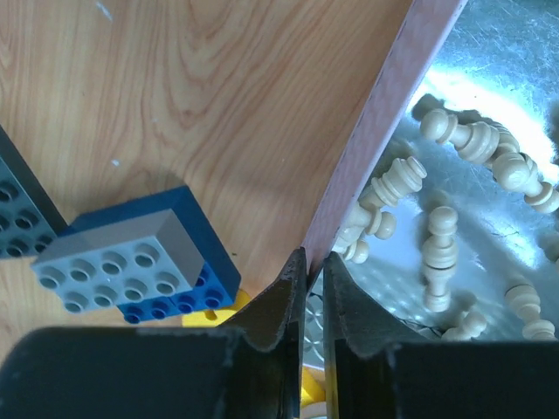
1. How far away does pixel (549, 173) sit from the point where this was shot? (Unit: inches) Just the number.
5.7
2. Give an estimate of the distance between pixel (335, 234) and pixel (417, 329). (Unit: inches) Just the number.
4.3
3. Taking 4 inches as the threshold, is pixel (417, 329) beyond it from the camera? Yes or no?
Yes.
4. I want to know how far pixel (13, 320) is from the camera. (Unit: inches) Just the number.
10.4
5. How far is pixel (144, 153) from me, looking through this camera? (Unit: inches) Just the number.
7.0
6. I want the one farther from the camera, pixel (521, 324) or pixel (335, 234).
pixel (521, 324)
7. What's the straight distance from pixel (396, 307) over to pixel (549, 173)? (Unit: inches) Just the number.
3.8
